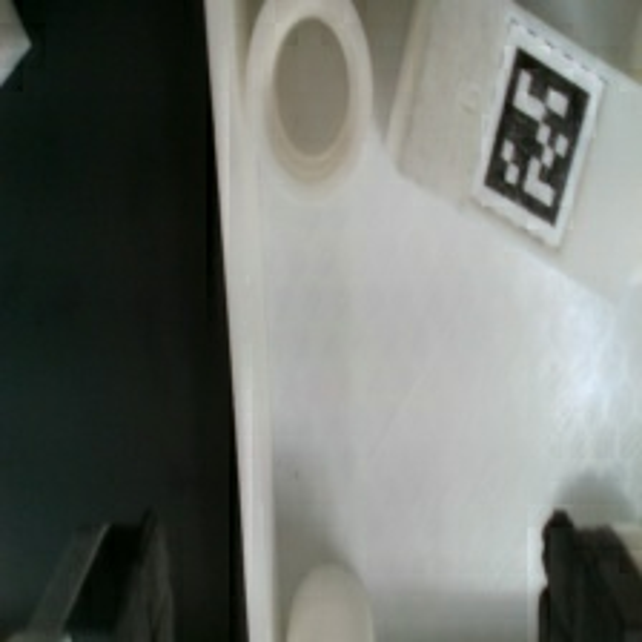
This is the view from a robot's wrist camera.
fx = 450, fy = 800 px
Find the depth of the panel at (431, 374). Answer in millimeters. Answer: 158 mm.
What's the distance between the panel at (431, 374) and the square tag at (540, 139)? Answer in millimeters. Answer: Roughly 61 mm in a straight line.
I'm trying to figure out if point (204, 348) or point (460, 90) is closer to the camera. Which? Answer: Point (460, 90) is closer to the camera.
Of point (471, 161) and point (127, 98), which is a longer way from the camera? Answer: The more distant is point (127, 98).
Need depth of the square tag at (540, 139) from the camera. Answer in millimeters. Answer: I'd estimate 112 mm.
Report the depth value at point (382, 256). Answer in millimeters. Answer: 152 mm.
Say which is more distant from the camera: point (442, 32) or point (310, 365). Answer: Point (310, 365) is further.
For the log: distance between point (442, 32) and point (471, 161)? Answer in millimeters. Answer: approx 19 mm
